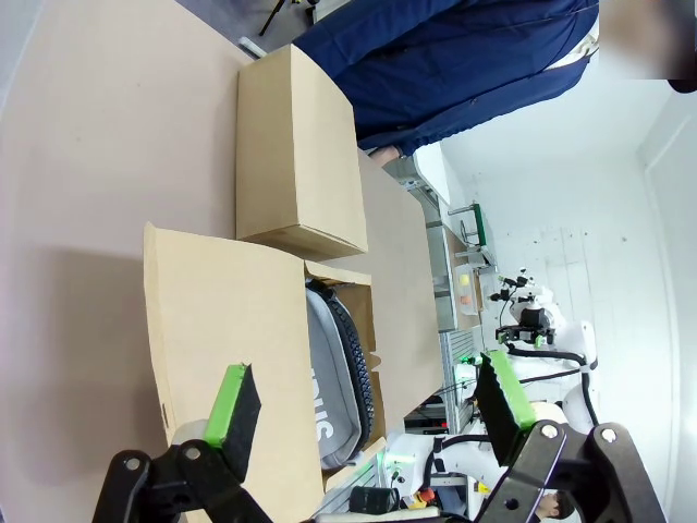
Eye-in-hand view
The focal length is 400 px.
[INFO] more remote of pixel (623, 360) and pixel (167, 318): pixel (623, 360)
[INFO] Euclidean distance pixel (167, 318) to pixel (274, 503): 0.5 ft
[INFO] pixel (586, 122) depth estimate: 8.8 ft
